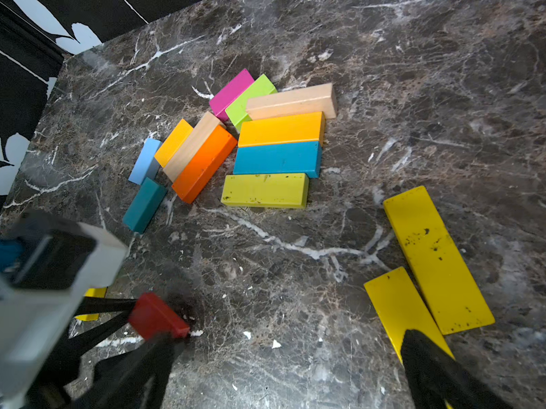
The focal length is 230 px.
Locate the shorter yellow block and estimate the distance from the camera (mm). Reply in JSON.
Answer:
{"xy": [398, 307], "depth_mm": 151}

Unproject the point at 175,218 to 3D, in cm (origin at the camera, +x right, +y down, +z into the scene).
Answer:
(-11.6, 1.7, 28.3)

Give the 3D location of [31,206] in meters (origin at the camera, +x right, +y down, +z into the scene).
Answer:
(-0.442, 0.003, 0.444)

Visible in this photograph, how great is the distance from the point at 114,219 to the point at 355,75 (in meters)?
0.349

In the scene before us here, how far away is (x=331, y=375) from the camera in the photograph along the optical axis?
0.168 m

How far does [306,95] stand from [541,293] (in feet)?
0.704

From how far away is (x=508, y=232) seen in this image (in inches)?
5.81

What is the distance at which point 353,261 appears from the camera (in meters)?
0.184

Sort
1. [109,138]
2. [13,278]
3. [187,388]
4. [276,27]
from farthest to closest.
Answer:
1. [109,138]
2. [276,27]
3. [187,388]
4. [13,278]

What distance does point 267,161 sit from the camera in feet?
0.759

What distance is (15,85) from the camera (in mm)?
558

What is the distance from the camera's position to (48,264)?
4.86 inches

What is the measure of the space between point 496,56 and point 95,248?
32.0cm

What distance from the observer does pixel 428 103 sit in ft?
0.638

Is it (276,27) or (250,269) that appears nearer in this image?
(250,269)

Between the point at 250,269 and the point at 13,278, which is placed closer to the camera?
the point at 13,278

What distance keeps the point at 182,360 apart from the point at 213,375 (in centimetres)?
3.8

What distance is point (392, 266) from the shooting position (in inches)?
6.74
